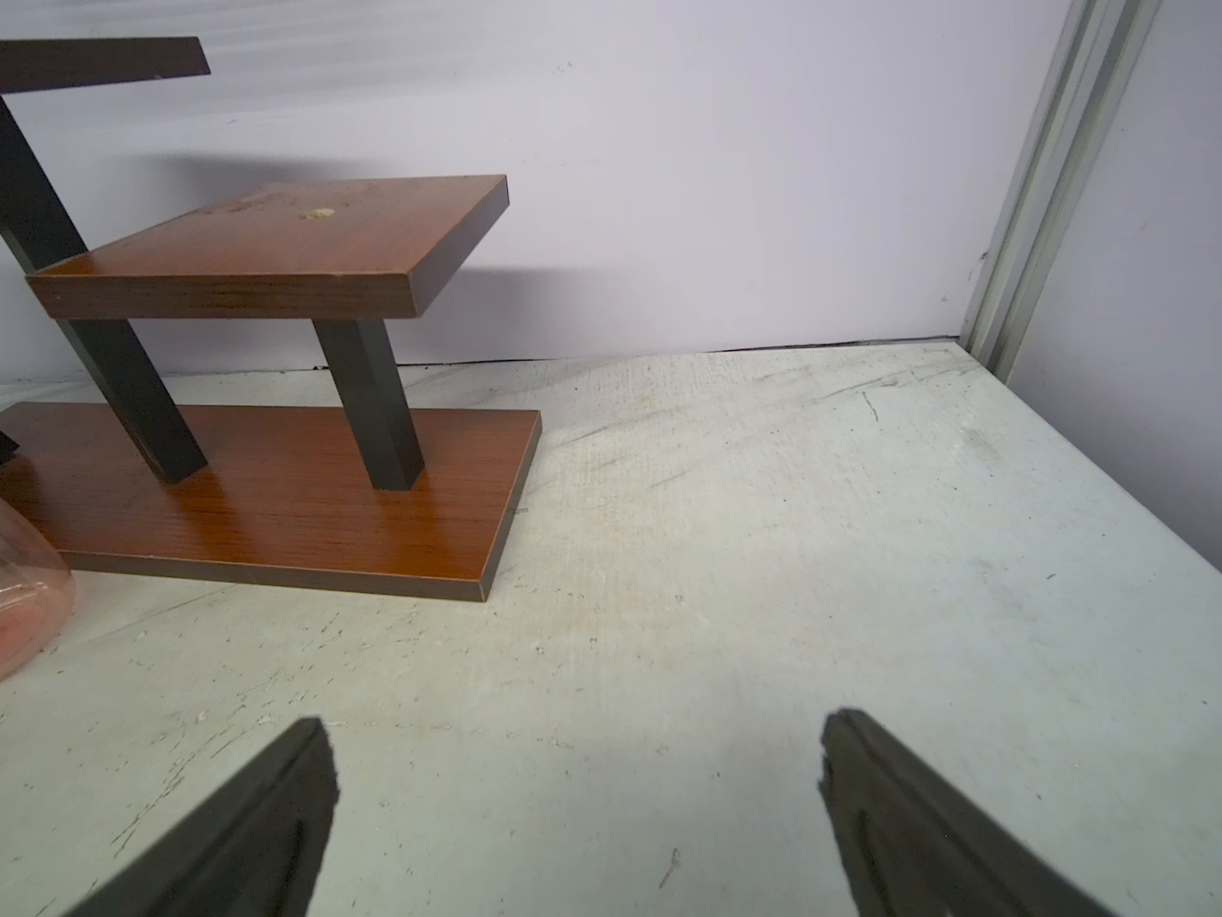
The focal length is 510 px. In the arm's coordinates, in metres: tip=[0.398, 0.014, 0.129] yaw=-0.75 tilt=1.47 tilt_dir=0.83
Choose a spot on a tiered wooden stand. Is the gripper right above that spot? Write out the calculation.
Tiered wooden stand: pixel (261, 476)
Spot straight below the gripper: below the picture
Gap right in the picture: about -0.225 m
Gap up in the picture: about 0.234 m
Picture right, in the arm's axes = (cos(yaw), sin(yaw)) = (cos(-0.75), sin(-0.75)) = (0.732, -0.682)
Picture up, in the arm's axes = (-sin(yaw), cos(yaw)) = (0.682, 0.732)
Move = gap right * picture right + gap up * picture up = -0.225 * (0.732, -0.682) + 0.234 * (0.682, 0.732) = (-0.005, 0.325) m
Goal = tip + move = (0.398, 0.014) + (-0.005, 0.325) = (0.393, 0.339) m
Length of the move = sqrt((-0.005)^2 + 0.325^2) = 0.325 m
Lined up (within 0.02 m)? 0.325 >= 0.02, so no
